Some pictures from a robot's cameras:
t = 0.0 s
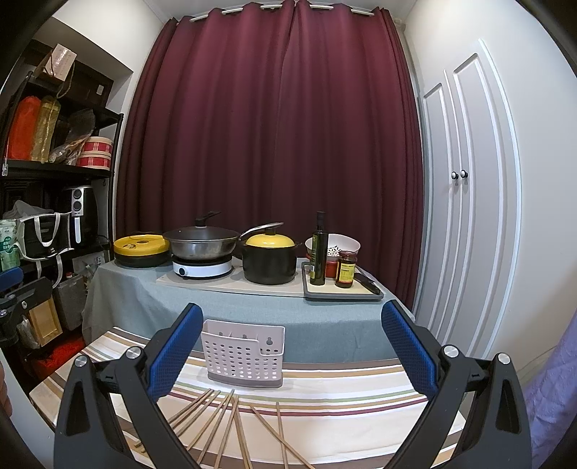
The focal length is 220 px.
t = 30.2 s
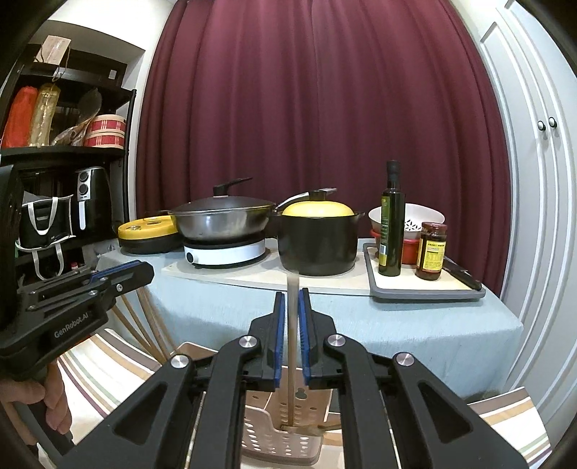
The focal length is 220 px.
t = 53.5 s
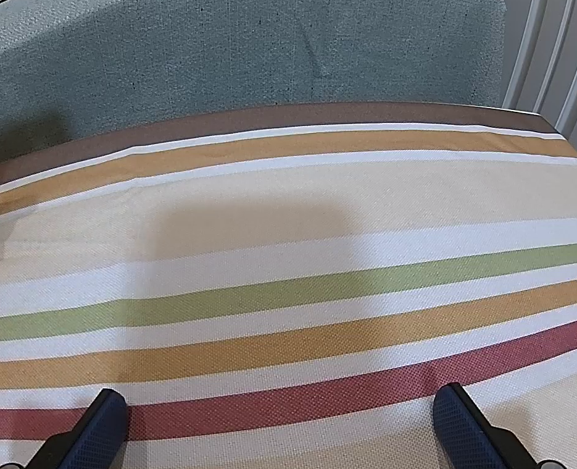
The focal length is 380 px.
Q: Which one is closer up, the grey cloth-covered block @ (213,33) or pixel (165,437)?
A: pixel (165,437)
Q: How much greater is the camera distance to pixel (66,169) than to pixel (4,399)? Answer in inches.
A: 3.8
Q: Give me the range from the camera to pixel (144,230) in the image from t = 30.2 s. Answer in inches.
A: 24.0
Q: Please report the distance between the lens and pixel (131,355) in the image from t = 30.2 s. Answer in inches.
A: 14.3
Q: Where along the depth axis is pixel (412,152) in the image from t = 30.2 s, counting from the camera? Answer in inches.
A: 28.6
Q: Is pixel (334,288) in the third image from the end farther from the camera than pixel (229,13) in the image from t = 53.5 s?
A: Yep
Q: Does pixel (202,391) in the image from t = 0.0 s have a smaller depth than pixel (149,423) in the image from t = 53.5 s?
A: Nope
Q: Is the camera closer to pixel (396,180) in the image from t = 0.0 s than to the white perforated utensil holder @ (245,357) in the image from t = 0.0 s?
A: Nope
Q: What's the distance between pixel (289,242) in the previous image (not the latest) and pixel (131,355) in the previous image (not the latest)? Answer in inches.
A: 19.4
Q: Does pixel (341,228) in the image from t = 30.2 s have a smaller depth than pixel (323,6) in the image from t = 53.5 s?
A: Nope
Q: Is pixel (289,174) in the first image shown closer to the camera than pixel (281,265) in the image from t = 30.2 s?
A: Nope
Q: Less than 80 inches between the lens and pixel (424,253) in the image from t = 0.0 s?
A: Yep
